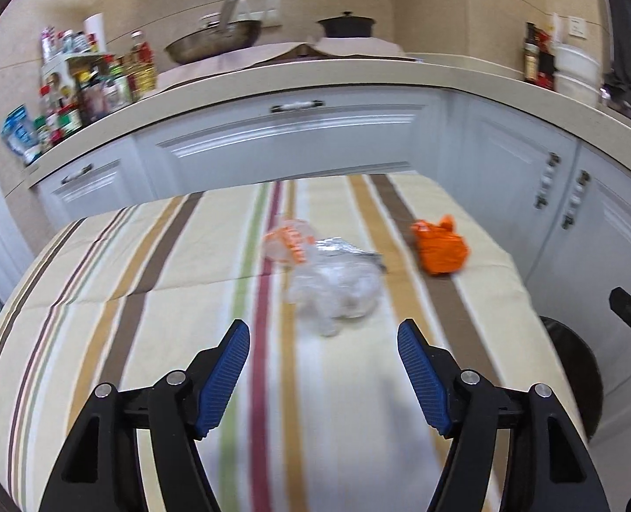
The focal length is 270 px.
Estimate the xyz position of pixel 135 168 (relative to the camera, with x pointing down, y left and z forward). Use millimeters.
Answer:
(-212, 438, 527)

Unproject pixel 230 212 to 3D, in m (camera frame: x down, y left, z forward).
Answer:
(-0.057, 0.112, 0.340)

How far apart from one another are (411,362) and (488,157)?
624mm

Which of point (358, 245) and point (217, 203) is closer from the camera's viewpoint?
point (358, 245)

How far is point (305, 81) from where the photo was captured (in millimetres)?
491

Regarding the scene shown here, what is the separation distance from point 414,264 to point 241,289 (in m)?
0.16

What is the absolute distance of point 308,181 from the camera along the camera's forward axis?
0.39 metres

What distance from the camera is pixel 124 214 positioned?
39.1 cm

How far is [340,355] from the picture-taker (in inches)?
6.93

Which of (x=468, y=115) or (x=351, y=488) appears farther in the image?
(x=468, y=115)

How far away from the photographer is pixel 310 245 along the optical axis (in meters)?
0.23

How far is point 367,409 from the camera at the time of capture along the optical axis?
0.14m

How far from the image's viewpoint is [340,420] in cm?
14.1

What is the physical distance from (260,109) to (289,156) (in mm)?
134

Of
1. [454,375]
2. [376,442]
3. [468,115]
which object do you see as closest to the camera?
[454,375]

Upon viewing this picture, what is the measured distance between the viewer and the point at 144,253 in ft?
0.95

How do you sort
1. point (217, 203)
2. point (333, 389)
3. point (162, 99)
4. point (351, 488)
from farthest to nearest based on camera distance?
point (162, 99)
point (217, 203)
point (333, 389)
point (351, 488)

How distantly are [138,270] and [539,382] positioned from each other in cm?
39.9

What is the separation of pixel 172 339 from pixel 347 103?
58.6 cm

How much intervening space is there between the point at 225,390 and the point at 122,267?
0.28 meters

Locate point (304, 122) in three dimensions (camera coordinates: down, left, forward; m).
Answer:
(-0.306, 0.027, 0.568)

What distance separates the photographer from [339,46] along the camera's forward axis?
0.57m

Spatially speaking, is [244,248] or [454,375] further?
[244,248]
